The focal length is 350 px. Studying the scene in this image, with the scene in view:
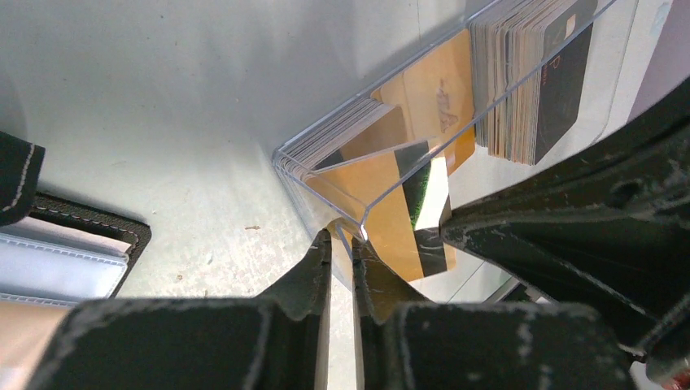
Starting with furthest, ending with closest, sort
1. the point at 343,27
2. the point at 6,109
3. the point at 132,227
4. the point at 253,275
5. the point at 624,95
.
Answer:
the point at 624,95 > the point at 253,275 > the point at 343,27 > the point at 132,227 > the point at 6,109

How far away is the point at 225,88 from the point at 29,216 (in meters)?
0.072

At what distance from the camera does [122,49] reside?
0.105 metres

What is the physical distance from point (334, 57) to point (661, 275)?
0.140 metres

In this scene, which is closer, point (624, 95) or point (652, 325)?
point (652, 325)

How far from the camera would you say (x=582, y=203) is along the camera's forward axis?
0.105 m

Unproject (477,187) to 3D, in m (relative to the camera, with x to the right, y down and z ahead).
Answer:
(0.104, -0.007, 0.281)

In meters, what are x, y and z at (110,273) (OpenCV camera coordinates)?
(-0.082, 0.027, 0.120)

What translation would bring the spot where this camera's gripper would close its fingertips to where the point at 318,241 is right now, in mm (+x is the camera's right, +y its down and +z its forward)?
(-9, -2, -19)

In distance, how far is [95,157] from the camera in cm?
11.1

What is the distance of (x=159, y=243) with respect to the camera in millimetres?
136

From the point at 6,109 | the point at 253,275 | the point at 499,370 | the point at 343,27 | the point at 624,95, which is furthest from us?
the point at 624,95

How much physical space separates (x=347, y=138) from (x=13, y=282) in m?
0.119

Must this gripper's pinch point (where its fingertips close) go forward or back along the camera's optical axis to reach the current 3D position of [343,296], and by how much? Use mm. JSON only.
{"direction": "forward", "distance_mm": 77}

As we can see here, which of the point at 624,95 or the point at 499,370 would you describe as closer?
the point at 499,370

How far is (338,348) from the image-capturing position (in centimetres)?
24.7

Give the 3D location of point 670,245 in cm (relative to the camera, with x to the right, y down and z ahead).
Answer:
(9.3, 1.5, 10.0)

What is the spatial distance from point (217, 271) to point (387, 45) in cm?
13.3

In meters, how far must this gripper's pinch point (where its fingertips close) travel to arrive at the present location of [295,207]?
0.035

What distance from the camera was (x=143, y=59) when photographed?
10.9 centimetres

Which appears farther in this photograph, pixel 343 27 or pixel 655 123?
pixel 343 27

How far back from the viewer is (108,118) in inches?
4.30

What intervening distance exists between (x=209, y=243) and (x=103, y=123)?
0.203 feet

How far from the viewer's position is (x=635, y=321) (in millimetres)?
111

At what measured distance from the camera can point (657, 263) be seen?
0.344 ft

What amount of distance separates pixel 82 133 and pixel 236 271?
0.085m

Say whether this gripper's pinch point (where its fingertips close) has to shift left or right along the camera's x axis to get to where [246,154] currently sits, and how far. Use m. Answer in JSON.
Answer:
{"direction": "left", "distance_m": 0.040}
